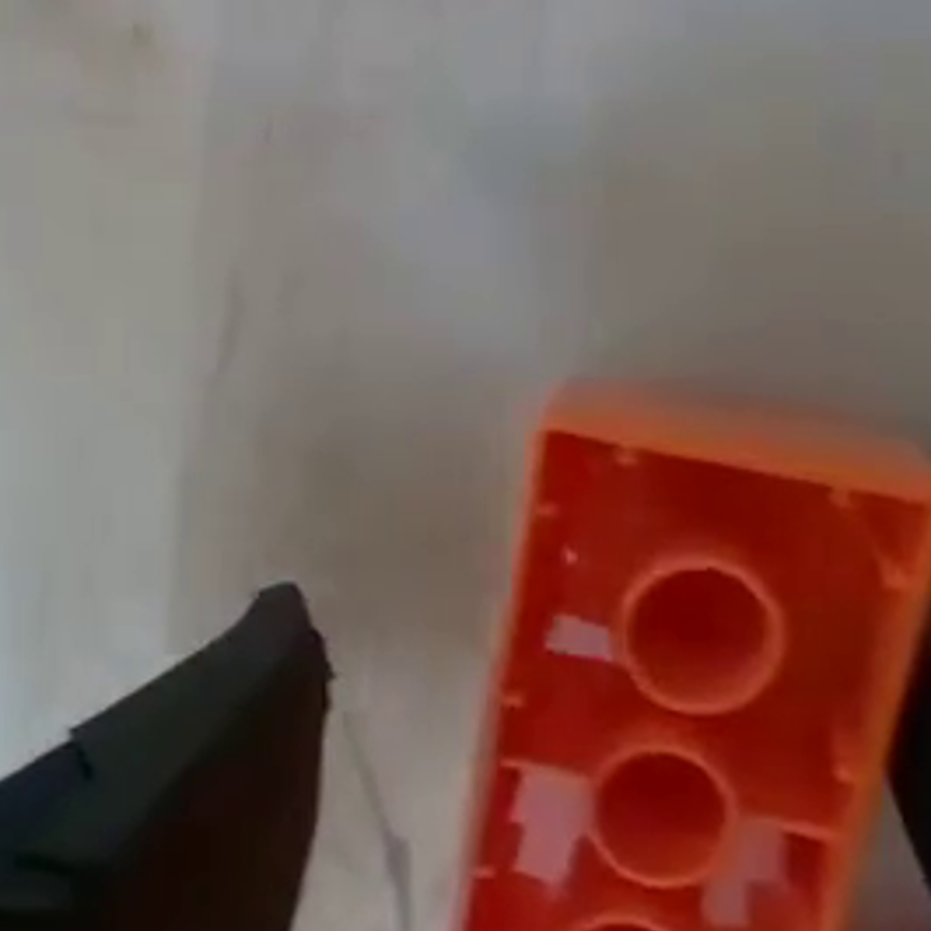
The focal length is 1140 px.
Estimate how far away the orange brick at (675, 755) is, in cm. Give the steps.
Real size ≈ 2.7 cm
Edges: (496, 727), (879, 788)
Size in the image = √((879 − 496)² + (788 − 727)²) = 388 px
Distance from the camera = focal length × real size ÷ size in the image = 1140 × 2.7 ÷ 388 = 7.9 cm
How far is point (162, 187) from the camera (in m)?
0.104
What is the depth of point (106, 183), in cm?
10.5
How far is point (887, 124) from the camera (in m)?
0.092
